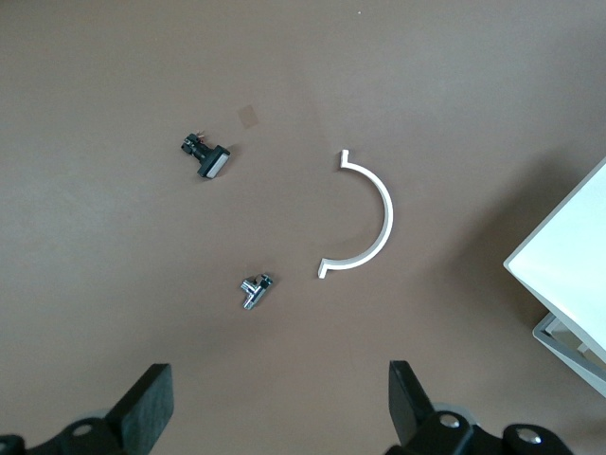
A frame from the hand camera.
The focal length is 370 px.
Compare the surface at (109, 421) with the surface at (89, 338): which one is closer to the camera? Return JSON.
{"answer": "surface at (109, 421)"}
How far back from the lens is the surface at (532, 317)? Measure in mm. Return JSON.
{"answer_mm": 592}
Give me the depth of the surface at (413, 261). Measure in mm. Return JSON.
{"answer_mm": 574}
depth of the surface at (135, 88)
Measure in mm. Return JSON.
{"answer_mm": 528}
How far is the surface at (160, 36) from me, looking through this camera? Measure in mm. Return JSON.
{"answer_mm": 518}
what is distance of the surface at (442, 28) to the camera
Measure in mm. Return JSON.
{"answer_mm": 522}
